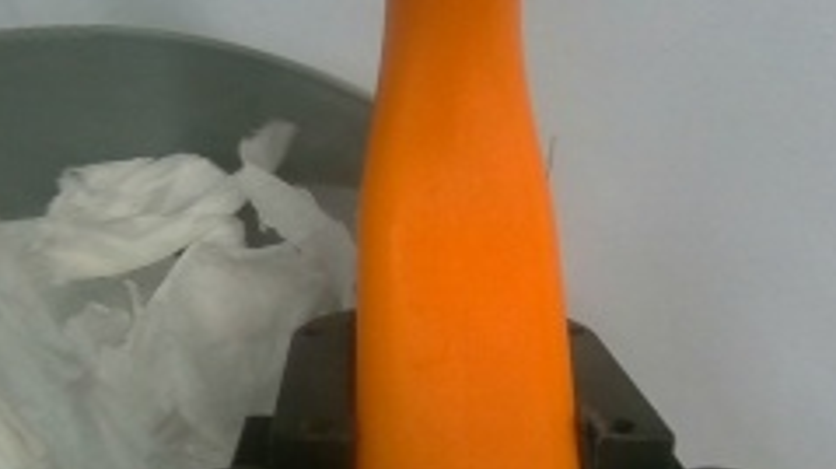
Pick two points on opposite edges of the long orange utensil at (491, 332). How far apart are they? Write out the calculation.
Actual size ≈ 2.3 cm
Edge pixels: (357, 334), (567, 331)
Apparent size = √((567 − 357)² + (334 − 331)²) = 210 px
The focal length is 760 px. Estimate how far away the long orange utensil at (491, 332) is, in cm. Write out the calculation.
Depth = focal length × actual size / apparent size = 760 × 2.3 / 210 = 8.3 cm
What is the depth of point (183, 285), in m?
0.156
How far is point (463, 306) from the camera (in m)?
0.082
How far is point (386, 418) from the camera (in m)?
0.079
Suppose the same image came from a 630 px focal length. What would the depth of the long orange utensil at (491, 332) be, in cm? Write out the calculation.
Depth = focal length × actual size / apparent size = 630 × 2.3 / 210 = 6.9 cm
